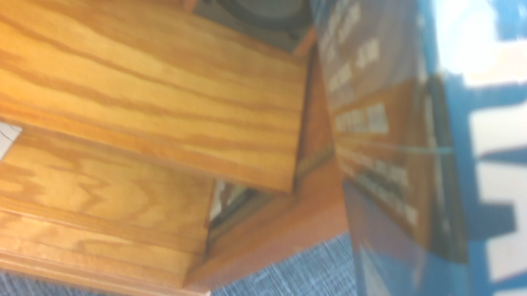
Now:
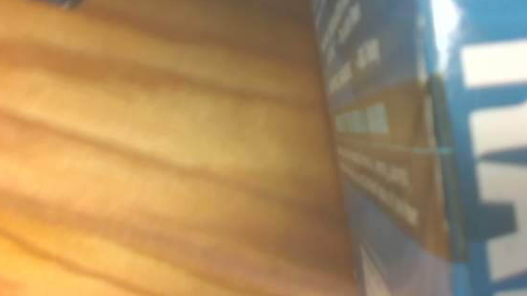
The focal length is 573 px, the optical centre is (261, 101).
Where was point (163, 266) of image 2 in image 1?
[135, 53]
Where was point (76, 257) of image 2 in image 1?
[65, 42]
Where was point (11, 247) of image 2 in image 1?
[12, 31]
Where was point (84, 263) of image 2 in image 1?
[72, 46]
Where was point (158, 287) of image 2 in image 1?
[132, 68]
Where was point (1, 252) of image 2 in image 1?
[4, 34]
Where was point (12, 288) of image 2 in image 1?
[16, 61]
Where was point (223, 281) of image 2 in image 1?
[183, 67]
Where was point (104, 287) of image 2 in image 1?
[89, 65]
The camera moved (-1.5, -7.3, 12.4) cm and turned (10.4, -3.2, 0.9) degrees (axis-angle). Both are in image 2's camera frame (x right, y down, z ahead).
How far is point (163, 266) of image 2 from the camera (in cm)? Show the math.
Same point in image 1: (135, 53)
Lens distortion: small
Without the rotation = (135, 53) rotated by (-10.4, 3.2, -0.9) degrees = (168, 159)
Disparity in y = 159 - 266 = -107 px
Pixels from centre = 159 - 101 = 58 px
Depth = (focal length * move down - pixels from centre * move ahead) / disparity = (573 * (-7.3) - 58 * 12.4) / (-107) = (-4182.9 - 719.2) / (-107) = -4902.1 / (-107) = 45.8 cm
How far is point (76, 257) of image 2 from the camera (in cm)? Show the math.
Same point in image 1: (65, 42)
Lens distortion: small
Without the rotation = (65, 42) rotated by (-10.4, 3.2, -0.9) degrees = (100, 149)
Disparity in y = 149 - 257 = -108 px
Pixels from centre = 149 - 101 = 48 px
Depth = (focal length * move down - pixels from centre * move ahead) / disparity = (573 * (-7.3) - 48 * 12.4) / (-108) = (-4182.9 - 595.2) / (-108) = -4778.1 / (-108) = 44.2 cm
